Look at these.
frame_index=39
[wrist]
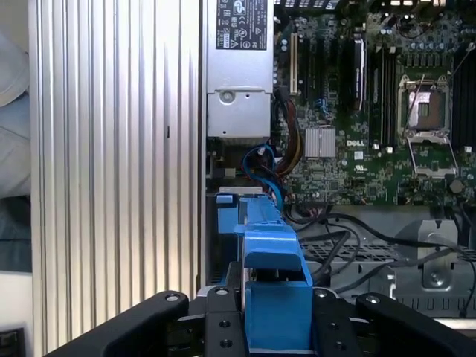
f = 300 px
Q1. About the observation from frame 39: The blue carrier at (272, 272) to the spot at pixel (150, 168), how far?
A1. 389 mm

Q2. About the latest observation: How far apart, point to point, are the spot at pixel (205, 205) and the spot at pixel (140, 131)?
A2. 225 mm

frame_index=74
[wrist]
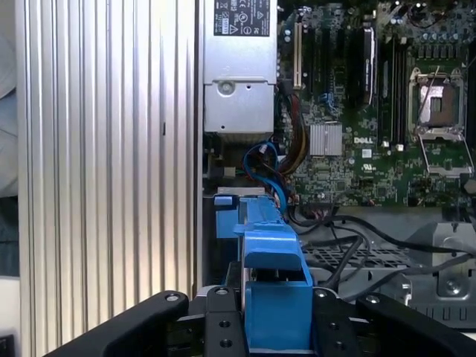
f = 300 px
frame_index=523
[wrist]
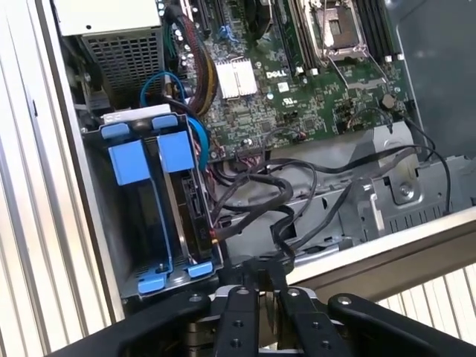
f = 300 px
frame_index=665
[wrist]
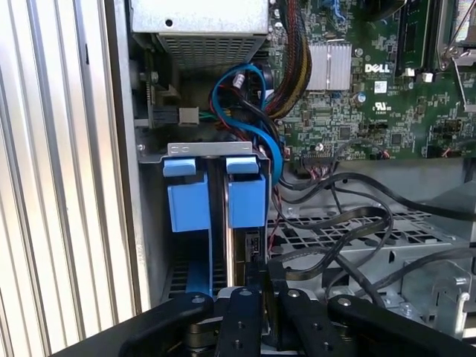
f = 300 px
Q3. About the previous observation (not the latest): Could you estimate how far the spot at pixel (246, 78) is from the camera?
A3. 352 mm

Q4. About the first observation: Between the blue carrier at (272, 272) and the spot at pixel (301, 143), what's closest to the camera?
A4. The blue carrier at (272, 272)

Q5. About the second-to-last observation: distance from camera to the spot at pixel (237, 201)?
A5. 356 mm

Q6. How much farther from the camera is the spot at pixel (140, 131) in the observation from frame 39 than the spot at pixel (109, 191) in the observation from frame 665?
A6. 148 mm

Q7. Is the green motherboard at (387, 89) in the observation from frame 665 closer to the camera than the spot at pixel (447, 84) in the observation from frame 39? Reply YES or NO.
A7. YES

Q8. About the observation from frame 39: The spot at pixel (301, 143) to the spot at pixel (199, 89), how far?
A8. 150 mm

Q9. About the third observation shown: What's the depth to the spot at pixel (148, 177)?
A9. 197 mm

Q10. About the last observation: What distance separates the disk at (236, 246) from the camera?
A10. 172 mm

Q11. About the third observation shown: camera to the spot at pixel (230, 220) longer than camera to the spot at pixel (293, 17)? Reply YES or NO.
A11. NO

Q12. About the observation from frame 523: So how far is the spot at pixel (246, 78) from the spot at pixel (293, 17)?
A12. 105 mm

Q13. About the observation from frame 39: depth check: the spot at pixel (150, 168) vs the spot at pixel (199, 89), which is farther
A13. The spot at pixel (150, 168)

